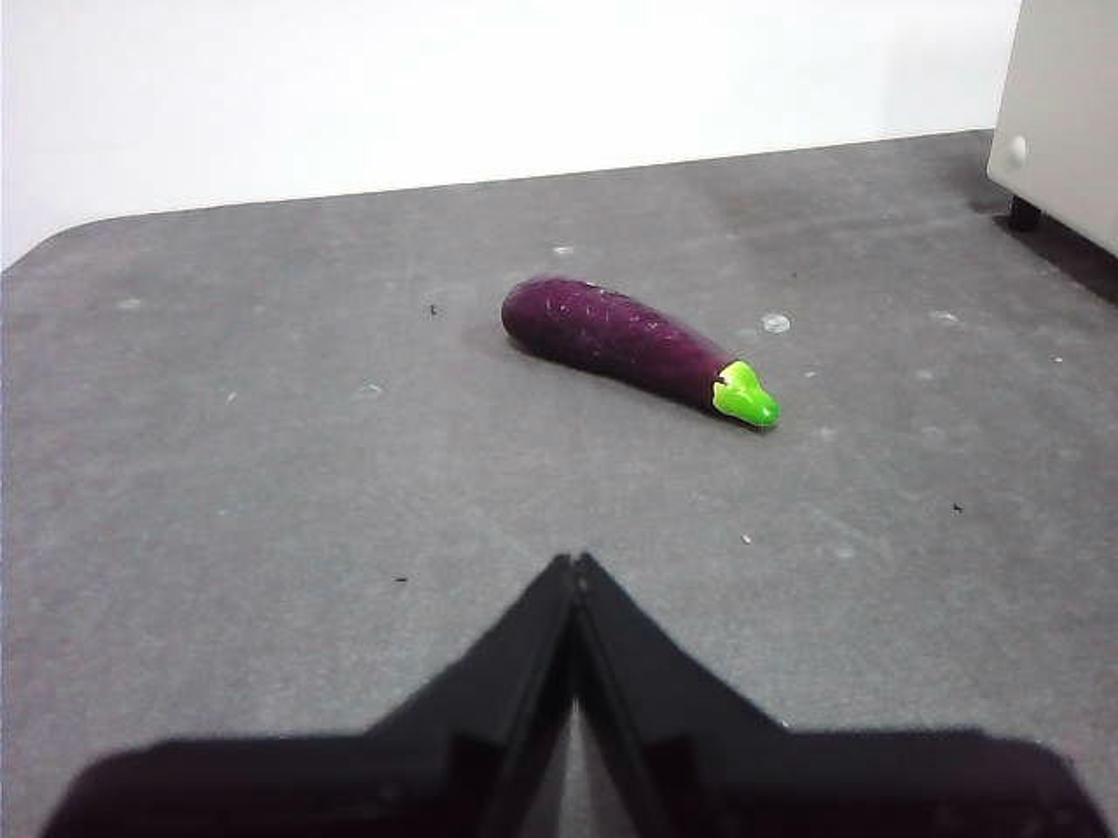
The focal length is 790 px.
the eggplant at [633, 343] z distance from camera: 38.8 cm.
the eggplant at [633, 343] real width: 3.9 cm.
